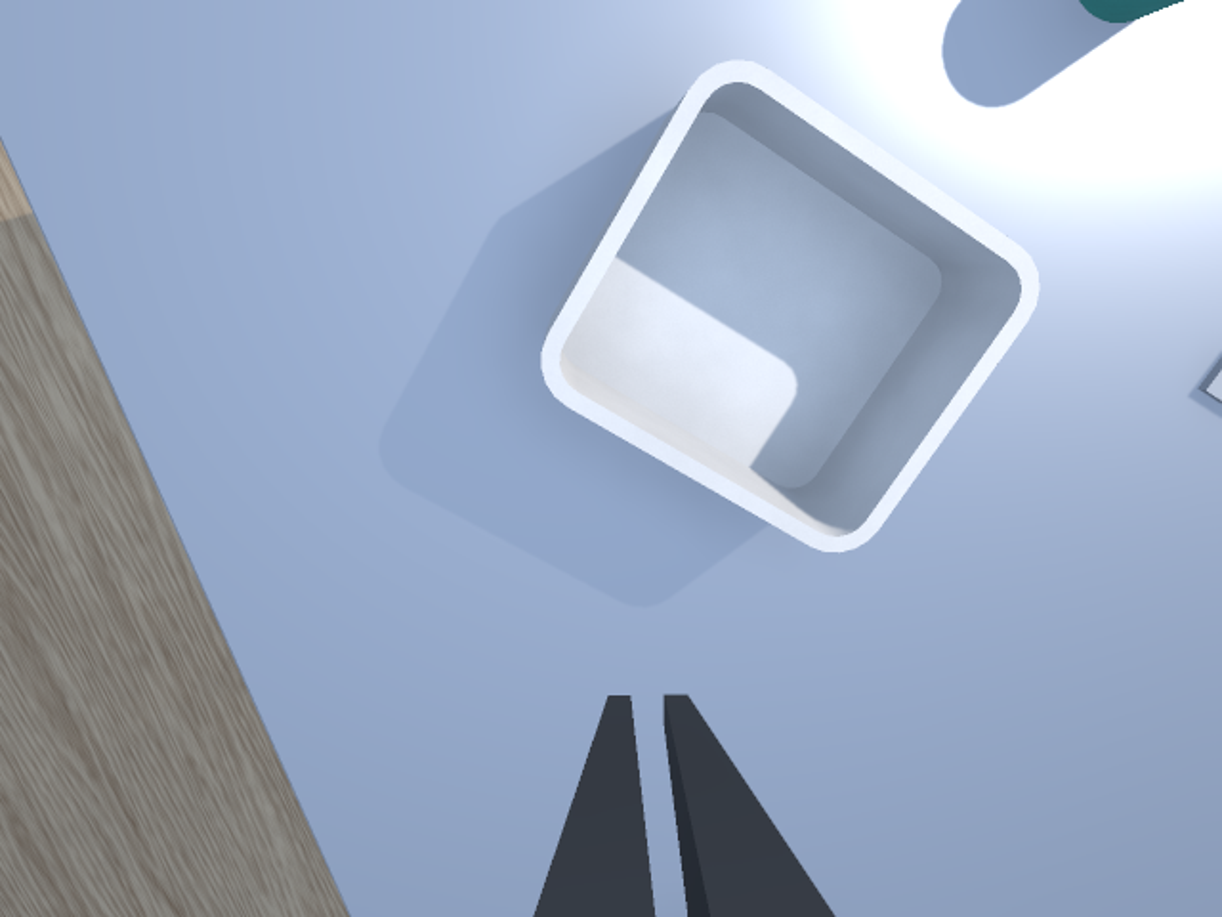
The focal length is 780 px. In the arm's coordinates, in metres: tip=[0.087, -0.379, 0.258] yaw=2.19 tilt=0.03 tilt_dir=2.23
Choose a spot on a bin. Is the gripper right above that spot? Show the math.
Bin: at (785, 310)
Where the gripper would land: (605, 466)
Offset right in the image ≈ 0.073 m
Offset up in the image ≈ 0.062 m
Image right, in the arm's axes = (cos(yaw), sin(yaw)) = (cos(2.19), sin(2.19)) = (-0.580, 0.814)
Image up, in the arm's axes = (-sin(yaw), cos(yaw)) = (-0.814, -0.580)
Move = offset right * image right + offset up * image up = 0.073 * (-0.580, 0.814) + 0.062 * (-0.814, -0.580) = (-0.093, 0.023) m
Goal = tip + move = (0.087, -0.379) + (-0.093, 0.023) = (-0.006, -0.356) m
Length of the move = sqrt((-0.093)^2 + 0.023^2) = 0.096 m
Lined up (within 0.02 m)? 0.096 >= 0.02, so no
